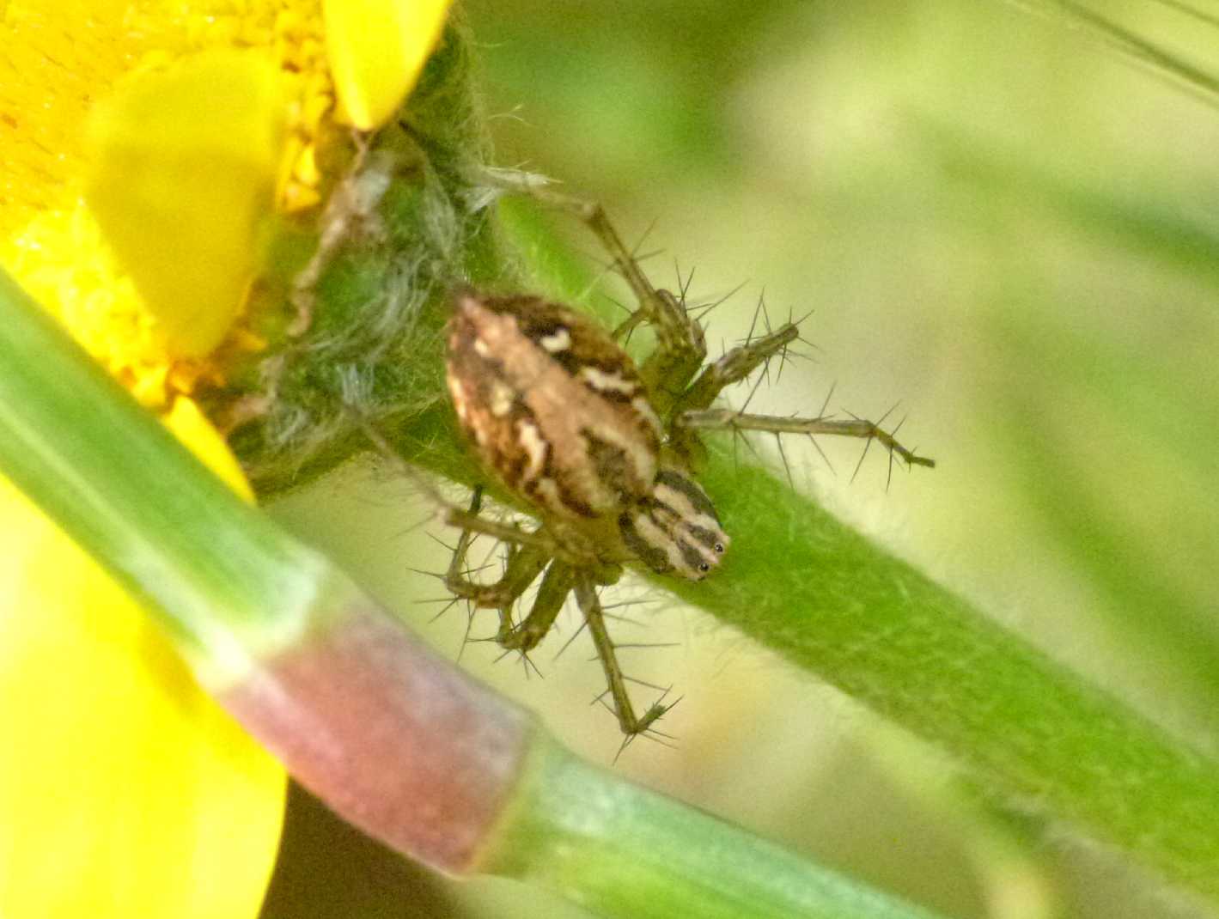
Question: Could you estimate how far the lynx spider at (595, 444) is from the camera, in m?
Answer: Around 0.040 meters

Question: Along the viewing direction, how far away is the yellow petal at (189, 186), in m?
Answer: Around 0.032 meters

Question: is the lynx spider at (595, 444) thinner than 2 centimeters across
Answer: Yep

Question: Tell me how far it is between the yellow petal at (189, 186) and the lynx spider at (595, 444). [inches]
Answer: Around 0.4 inches

